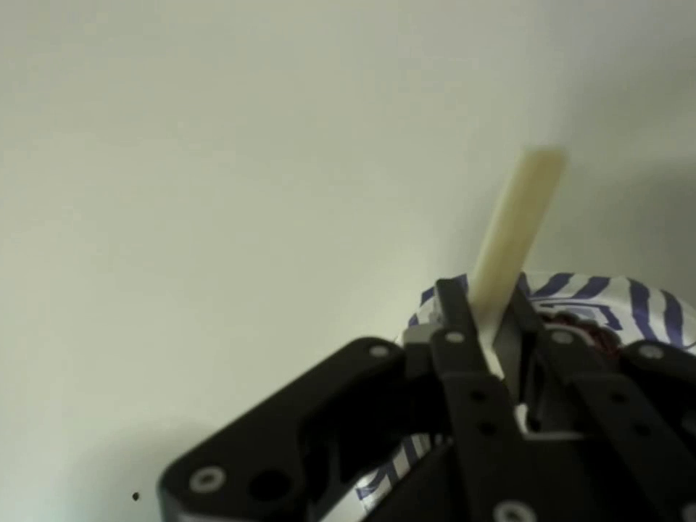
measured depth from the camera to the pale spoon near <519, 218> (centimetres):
14
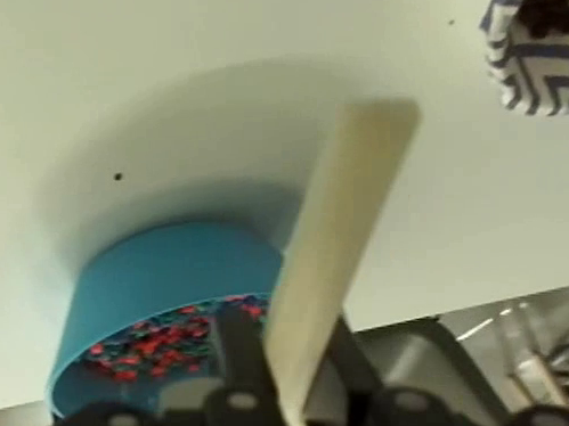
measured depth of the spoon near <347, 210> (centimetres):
14
